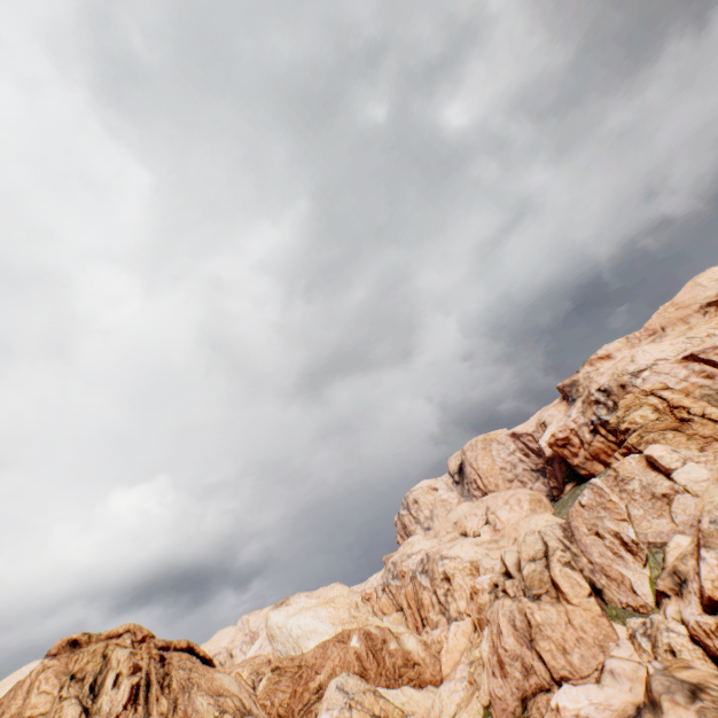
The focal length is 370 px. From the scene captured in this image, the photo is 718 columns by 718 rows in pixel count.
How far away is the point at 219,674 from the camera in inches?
1638

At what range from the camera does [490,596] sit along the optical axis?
33.9 meters

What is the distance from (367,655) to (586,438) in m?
60.7

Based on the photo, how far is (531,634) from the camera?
27742 millimetres

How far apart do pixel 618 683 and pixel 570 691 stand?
2.91m

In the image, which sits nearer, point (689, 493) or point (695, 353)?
point (689, 493)

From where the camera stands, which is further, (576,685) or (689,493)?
(689,493)

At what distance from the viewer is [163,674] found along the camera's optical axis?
36.8m

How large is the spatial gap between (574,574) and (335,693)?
103ft

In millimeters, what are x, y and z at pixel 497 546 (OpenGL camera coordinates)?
(27846, -37774, -73504)

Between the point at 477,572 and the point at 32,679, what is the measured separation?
63898 millimetres

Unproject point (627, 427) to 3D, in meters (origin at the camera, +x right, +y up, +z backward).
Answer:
(23.91, -6.09, -32.35)

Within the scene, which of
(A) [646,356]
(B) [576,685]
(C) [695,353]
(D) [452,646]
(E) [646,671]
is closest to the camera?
(E) [646,671]

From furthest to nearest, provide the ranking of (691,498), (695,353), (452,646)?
(452,646), (695,353), (691,498)

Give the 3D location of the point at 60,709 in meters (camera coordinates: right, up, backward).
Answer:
(-24.27, -28.52, -30.07)

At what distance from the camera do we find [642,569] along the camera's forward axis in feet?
84.5

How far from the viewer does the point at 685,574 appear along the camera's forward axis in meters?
22.4

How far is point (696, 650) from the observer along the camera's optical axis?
19.7m

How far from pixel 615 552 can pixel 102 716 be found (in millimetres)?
43412

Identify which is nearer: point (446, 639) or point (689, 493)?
point (689, 493)

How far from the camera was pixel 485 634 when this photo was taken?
33644 mm

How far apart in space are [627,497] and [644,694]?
45.7 ft

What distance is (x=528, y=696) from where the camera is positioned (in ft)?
86.3
